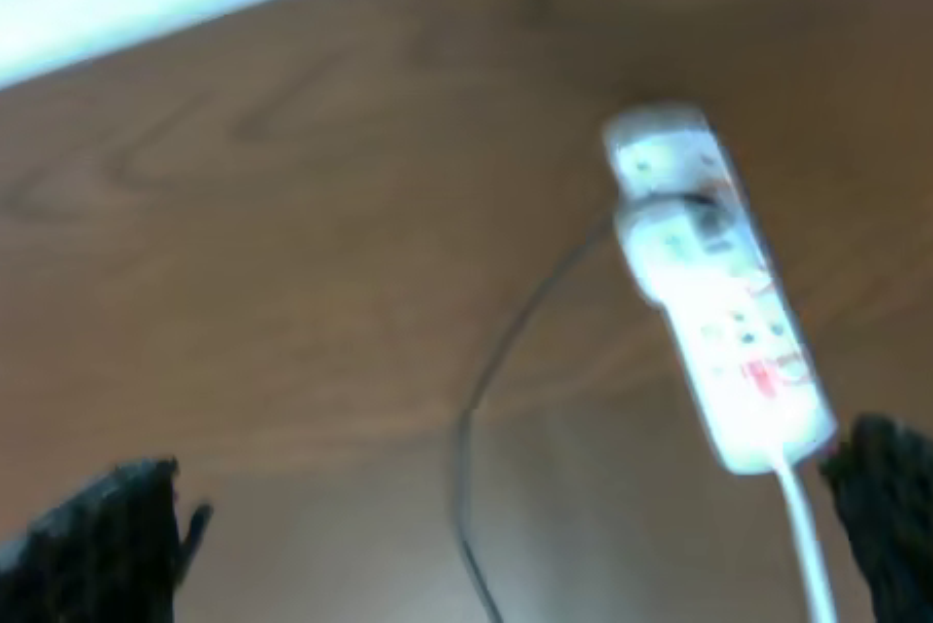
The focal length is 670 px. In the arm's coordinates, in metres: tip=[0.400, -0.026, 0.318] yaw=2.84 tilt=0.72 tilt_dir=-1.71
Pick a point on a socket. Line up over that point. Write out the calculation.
Socket: pixel (722, 319)
Where the gripper would land: (556, 456)
Offset right in the image ≈ 0.098 m
Offset up in the image ≈ 0.078 m
Image right, in the arm's axes = (cos(yaw), sin(yaw)) = (cos(2.84), sin(2.84)) = (-0.955, 0.297)
Image up, in the arm's axes = (-sin(yaw), cos(yaw)) = (-0.297, -0.955)
Move = offset right · image right + offset up · image up = 0.098 · (-0.955, 0.297) + 0.078 · (-0.297, -0.955) = (-0.117, -0.045) m
Goal = tip + move = (0.400, -0.026) + (-0.117, -0.045) = (0.283, -0.071) m
Distance to move = √((-0.117)² + (-0.045)²) = 0.125 m
Lined up before moving (within 0.02 m)? 0.125 ≥ 0.02, so no
